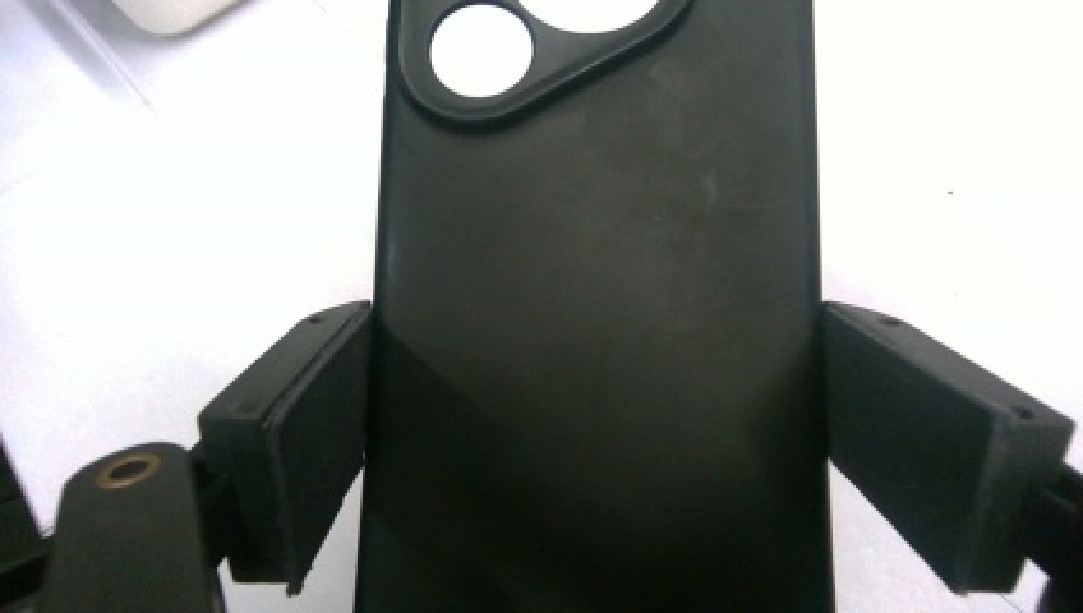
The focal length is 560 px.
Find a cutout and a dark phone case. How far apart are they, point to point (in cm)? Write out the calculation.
Cutout: at (484, 44), depth ≈ 8.4 cm
Dark phone case: at (596, 478), depth ≈ 7.9 cm
Gap in the image plane ≈ 6.6 cm
Depth gap = 8.4 − 7.9 = 0.5 cm
Total distance = √(gap in the image plane² + depth gap²) = √(6.6² + 0.5²) = 6.6 cm
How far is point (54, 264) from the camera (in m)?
0.22
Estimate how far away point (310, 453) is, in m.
0.07
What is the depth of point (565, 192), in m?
0.08
